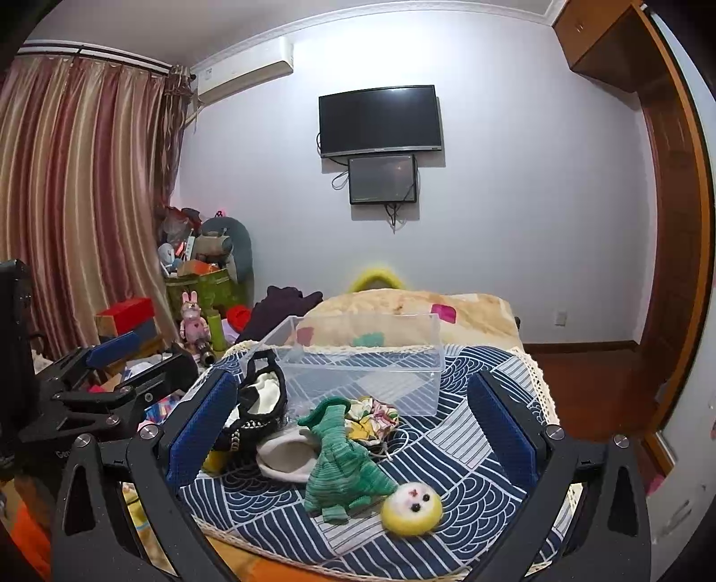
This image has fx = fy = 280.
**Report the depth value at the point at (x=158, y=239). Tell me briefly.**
Somewhere near 1.74 meters.

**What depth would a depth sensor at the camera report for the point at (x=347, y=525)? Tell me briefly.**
0.17 meters.

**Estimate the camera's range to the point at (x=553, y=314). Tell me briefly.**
Looks like 1.48 meters.

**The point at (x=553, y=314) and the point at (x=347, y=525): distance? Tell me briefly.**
Somewhere around 1.88 meters.

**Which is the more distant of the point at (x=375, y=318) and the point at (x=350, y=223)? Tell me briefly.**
The point at (x=350, y=223) sits farther back.

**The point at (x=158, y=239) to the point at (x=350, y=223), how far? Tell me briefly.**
Approximately 1.48 meters.

